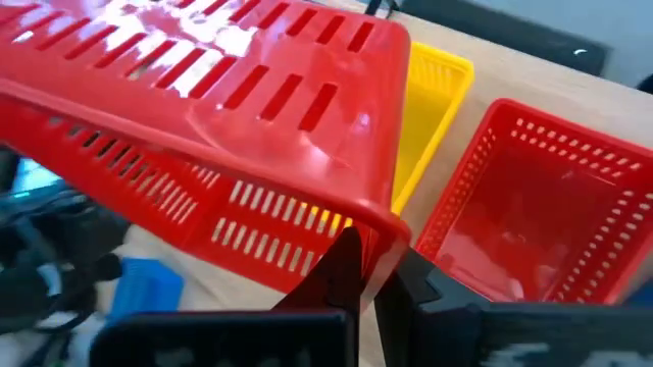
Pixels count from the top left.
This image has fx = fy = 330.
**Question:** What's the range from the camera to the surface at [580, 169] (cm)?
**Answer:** 24.8 cm

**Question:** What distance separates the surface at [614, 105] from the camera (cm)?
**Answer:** 24.4 cm

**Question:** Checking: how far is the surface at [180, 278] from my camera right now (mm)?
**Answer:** 617 mm

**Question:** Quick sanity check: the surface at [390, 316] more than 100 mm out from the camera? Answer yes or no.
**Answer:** no

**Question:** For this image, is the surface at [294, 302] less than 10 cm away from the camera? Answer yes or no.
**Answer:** yes

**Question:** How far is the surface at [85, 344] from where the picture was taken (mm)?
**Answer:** 732 mm

